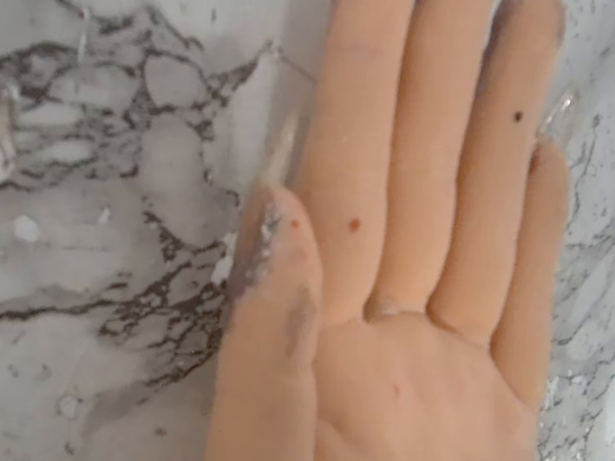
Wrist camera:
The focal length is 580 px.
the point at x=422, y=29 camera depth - 13 centimetres
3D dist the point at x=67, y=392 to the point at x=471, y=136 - 10 centimetres
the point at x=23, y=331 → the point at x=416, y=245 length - 8 centimetres
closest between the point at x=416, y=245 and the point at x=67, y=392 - The point at x=67, y=392
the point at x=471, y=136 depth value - 15 centimetres
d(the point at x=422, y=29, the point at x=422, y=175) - 3 centimetres
